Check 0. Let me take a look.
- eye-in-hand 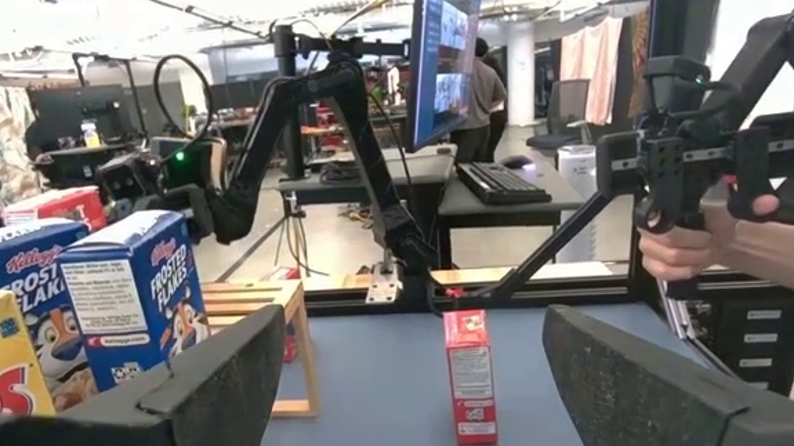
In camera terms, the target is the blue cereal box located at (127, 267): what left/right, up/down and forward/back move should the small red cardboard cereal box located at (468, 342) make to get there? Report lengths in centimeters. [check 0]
21.4 cm left; 7.9 cm up; 18.8 cm back

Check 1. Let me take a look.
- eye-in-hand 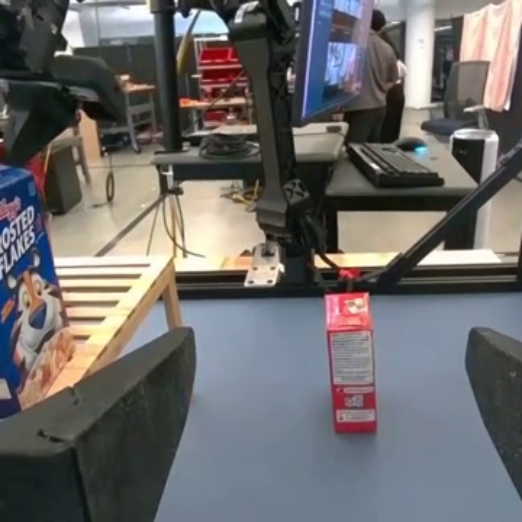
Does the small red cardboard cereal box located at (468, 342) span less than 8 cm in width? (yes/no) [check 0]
yes

